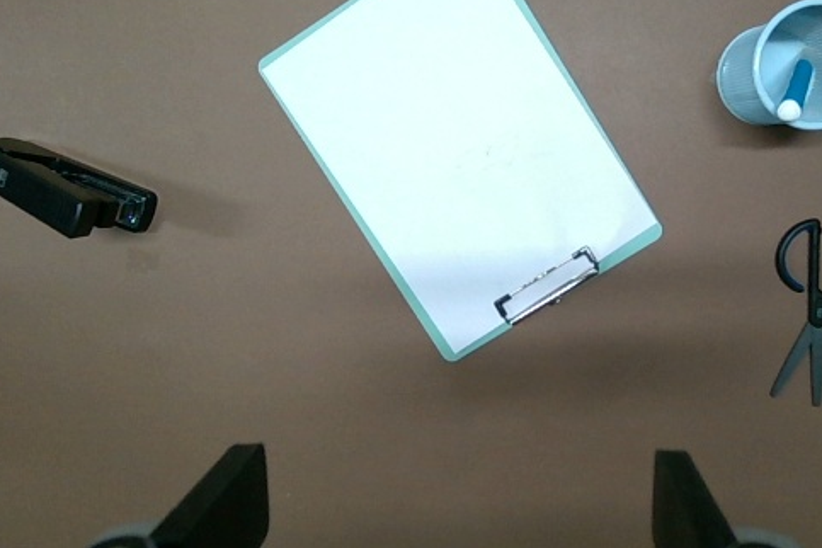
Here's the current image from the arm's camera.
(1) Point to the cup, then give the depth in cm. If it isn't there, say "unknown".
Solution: (741, 85), 49cm
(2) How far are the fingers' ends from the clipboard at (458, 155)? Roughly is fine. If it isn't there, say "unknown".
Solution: about 42cm
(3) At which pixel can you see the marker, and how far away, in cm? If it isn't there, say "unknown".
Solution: (795, 85), 47cm
